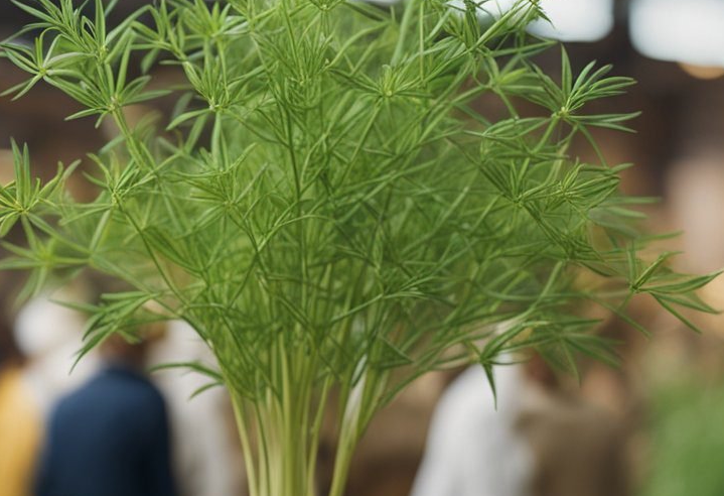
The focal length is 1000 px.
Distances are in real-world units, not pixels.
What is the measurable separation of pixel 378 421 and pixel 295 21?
9.22ft

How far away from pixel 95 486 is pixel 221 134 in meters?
1.48

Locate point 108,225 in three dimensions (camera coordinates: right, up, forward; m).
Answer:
(-0.30, 0.03, 1.16)

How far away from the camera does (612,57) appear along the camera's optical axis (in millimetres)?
6311

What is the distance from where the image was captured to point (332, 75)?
3.35ft

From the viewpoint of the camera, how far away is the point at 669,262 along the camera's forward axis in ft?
4.08

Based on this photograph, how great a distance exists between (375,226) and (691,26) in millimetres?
6385

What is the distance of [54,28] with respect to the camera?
102 centimetres

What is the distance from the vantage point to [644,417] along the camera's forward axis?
4.20 metres

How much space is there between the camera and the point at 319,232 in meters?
1.07

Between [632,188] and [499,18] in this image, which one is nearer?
[499,18]

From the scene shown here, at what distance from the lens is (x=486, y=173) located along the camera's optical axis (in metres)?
1.04

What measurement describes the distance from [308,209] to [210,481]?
5.81 ft

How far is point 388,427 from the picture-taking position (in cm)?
377

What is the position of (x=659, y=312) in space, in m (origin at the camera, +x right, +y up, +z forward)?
(2.21, -0.48, 7.55)

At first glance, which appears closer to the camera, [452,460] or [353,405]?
[353,405]

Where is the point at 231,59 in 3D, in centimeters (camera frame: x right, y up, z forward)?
(-15, 22, 117)

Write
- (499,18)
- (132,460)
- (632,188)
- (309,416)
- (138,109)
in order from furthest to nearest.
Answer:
(632,188), (138,109), (132,460), (309,416), (499,18)

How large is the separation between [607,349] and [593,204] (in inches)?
19.4

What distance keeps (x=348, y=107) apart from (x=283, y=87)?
0.11 meters

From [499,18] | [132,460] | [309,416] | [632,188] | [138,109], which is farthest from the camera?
[632,188]

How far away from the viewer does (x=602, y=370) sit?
193 inches

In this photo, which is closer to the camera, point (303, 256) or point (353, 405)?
point (303, 256)
